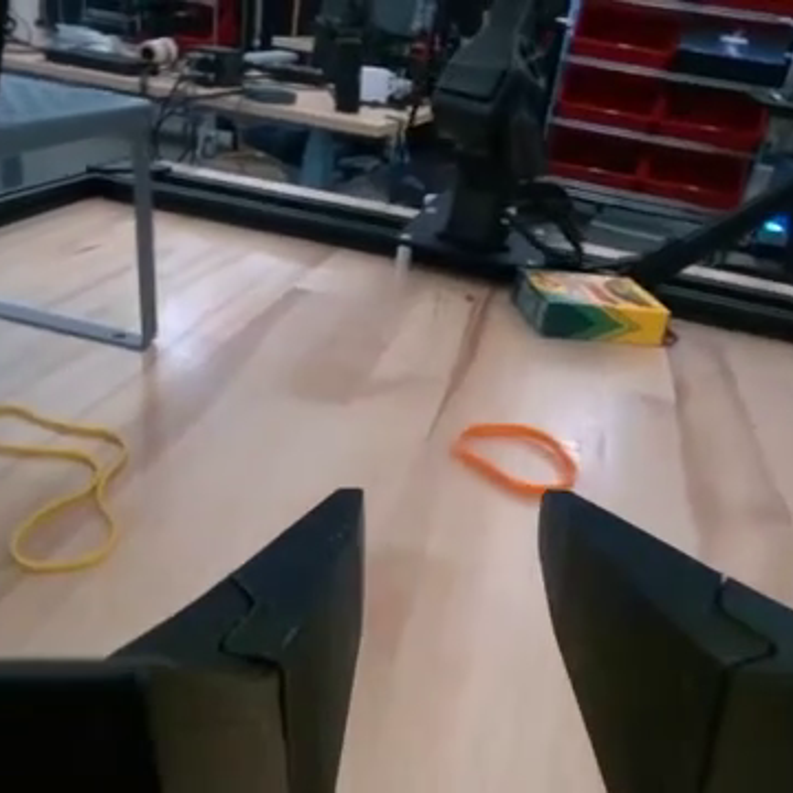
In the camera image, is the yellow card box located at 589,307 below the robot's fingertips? no
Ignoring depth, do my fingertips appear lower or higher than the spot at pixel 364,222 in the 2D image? lower
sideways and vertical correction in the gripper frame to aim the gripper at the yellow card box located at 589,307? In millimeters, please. 130 mm right, 54 mm down
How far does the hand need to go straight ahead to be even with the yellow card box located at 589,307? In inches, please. roughly 16.0 in
